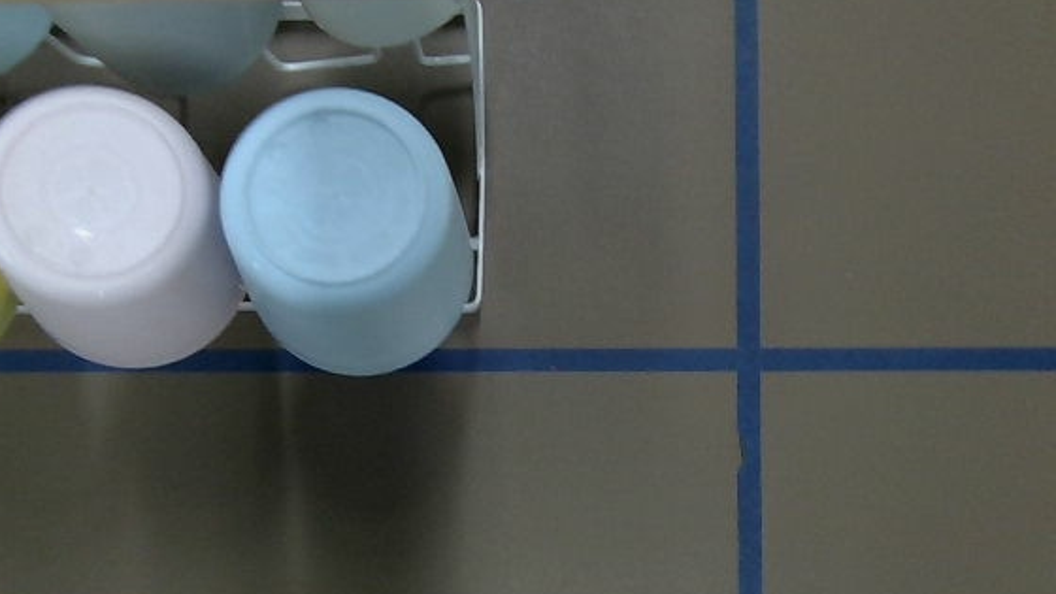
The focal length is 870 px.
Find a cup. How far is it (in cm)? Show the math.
Position in the image: (95, 187)
Opposite edges: (28, 101), (194, 351)
Span in pixels = sqrt((194 - 28)^2 + (351 - 101)^2) = 300 px
Physical span ≈ 8.1 cm
Distance = focal length * physical span / span in pixels = 870 * 8.1 / 300 = 23.5 cm
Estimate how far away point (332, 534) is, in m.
0.37
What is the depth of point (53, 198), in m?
0.21
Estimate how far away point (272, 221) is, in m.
0.21
